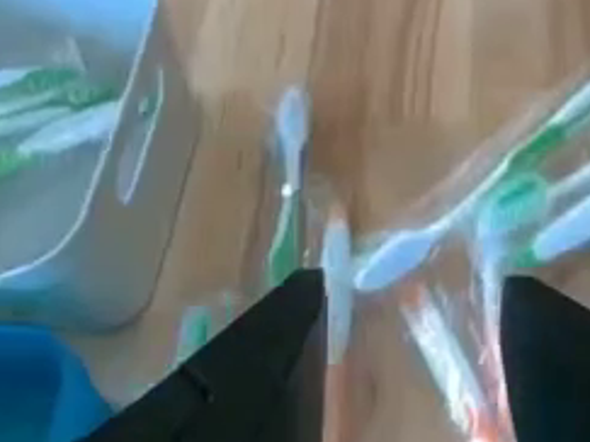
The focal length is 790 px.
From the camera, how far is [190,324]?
0.314 m

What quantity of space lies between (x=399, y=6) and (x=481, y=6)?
4.0 cm

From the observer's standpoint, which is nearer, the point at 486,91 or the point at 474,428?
the point at 474,428

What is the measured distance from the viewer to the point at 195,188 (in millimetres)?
359

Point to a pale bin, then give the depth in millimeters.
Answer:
(112,205), 288 millimeters

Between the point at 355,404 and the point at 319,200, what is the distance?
0.086 metres

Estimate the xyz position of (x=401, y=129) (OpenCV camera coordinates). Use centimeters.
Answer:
(4.8, -4.1, 35.0)

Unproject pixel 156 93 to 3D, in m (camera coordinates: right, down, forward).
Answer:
(-0.054, -0.051, 0.314)

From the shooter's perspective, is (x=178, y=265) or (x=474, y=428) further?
(x=178, y=265)

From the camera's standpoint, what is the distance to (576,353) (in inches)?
3.09

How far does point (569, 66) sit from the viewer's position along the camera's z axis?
347 mm

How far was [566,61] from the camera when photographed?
349 mm

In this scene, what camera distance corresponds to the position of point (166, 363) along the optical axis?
1.055 ft

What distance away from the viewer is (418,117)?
0.352 meters

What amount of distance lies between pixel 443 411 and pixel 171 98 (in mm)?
165

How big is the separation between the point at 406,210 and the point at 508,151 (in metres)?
0.049

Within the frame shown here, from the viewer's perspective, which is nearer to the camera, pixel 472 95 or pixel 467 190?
pixel 467 190

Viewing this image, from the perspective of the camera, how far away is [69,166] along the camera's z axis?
1.214 feet
